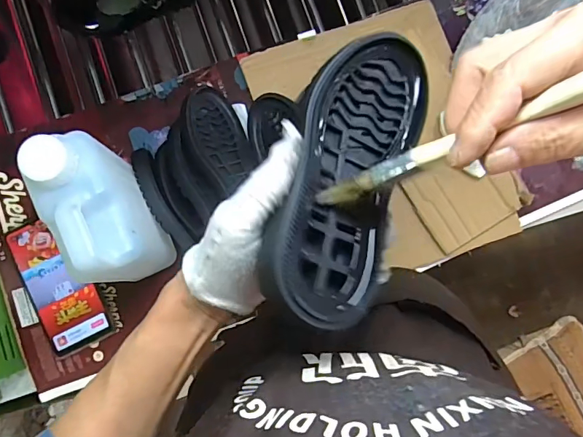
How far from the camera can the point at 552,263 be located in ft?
4.40

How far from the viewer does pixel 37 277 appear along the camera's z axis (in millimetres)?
537

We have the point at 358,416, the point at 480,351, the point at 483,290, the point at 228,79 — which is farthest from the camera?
the point at 483,290

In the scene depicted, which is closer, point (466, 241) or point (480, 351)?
point (480, 351)

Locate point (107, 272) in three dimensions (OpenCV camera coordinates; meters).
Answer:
(-0.156, 0.045, 0.377)

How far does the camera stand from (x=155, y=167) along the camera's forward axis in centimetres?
49.8

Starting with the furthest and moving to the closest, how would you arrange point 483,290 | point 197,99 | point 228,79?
point 483,290, point 228,79, point 197,99

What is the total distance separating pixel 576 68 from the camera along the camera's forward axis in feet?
0.60

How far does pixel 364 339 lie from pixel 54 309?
38.6 cm

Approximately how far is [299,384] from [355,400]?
0.04m

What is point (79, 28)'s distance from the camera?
592 mm

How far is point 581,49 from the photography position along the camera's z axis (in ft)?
0.59

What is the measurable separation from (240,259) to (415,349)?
7.03 inches

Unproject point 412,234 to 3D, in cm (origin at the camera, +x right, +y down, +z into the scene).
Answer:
(14.6, 1.9, 53.6)

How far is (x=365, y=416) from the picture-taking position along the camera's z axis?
0.699 ft

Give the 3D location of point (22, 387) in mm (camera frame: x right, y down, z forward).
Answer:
(-337, 212, 558)

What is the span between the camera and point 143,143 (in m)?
0.57

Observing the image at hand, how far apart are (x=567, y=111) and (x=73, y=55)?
600 millimetres

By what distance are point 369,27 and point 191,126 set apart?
0.27 m

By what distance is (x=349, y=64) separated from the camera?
285 mm

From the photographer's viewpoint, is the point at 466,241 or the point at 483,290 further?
the point at 483,290

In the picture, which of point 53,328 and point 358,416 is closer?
point 358,416

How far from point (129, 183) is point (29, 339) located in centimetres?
24.9
